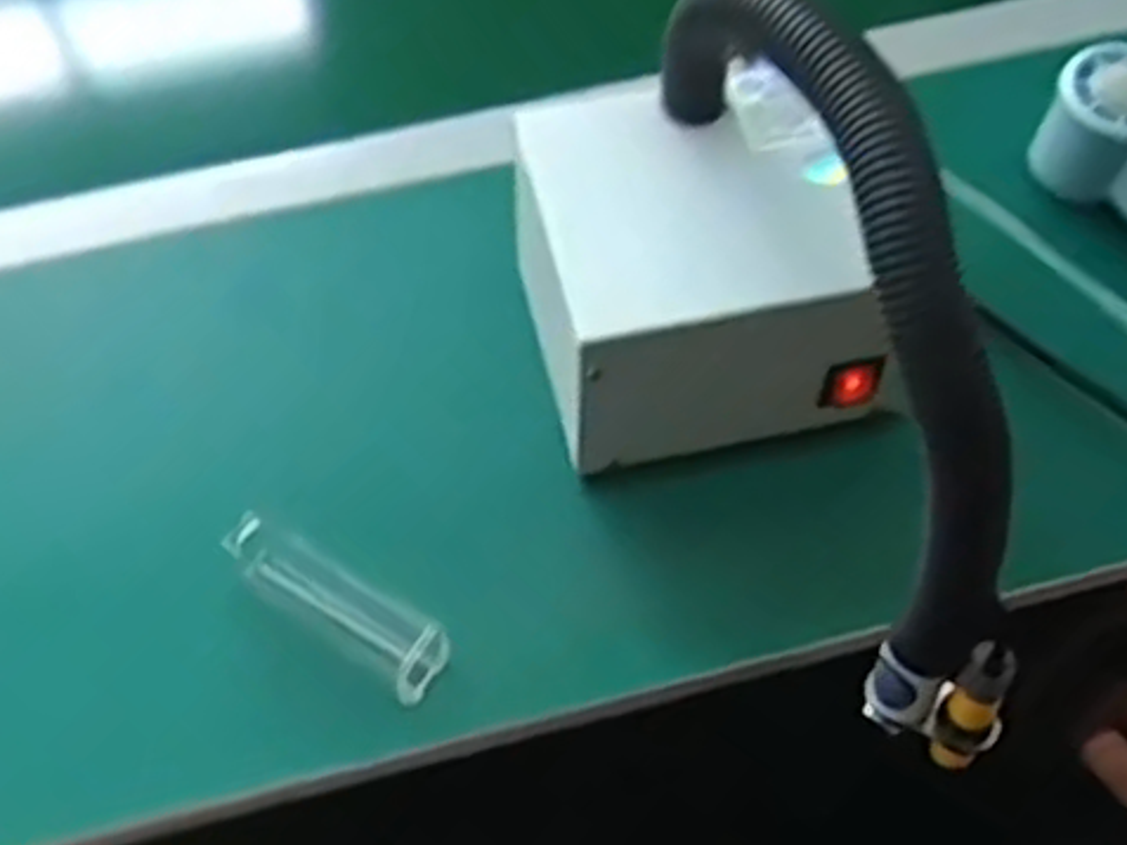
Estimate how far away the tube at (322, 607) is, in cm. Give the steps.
Edges: (237, 522), (437, 677)
True size ≈ 10.4 cm
Size in the image = √((437 - 237)² + (677 - 522)²) = 253 px
Focal length ≈ 1340 px
Distance = focal length · true size / size in the image = 1340 · 10.4 / 253 = 55.1 cm
